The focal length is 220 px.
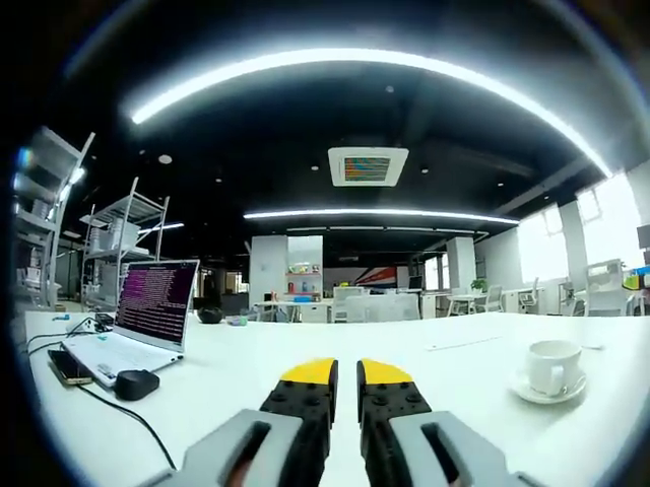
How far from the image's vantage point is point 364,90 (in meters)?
1.49

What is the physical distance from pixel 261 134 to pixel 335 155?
909mm

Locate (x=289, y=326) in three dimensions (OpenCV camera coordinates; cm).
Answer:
(-25.7, 31.4, 102.3)

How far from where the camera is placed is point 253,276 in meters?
5.18

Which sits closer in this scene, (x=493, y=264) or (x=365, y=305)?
(x=365, y=305)

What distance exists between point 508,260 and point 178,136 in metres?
7.35

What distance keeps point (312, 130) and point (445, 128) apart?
4.929 feet

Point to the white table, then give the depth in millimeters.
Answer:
(406, 355), 504 millimeters

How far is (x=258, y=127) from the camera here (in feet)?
6.14

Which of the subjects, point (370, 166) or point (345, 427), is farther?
point (370, 166)

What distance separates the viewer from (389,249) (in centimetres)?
550.6

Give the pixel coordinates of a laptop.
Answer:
[142,320]

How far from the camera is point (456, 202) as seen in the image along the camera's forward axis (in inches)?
144.48

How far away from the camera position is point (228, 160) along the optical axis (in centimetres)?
235.1

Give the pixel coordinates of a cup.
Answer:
(554, 363)

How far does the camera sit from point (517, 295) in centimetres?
314.6

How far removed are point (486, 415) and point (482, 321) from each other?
0.84 metres

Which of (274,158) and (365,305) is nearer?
(365,305)

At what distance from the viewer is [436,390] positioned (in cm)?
28.6

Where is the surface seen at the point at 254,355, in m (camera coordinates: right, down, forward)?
(-0.232, 0.246, 0.502)
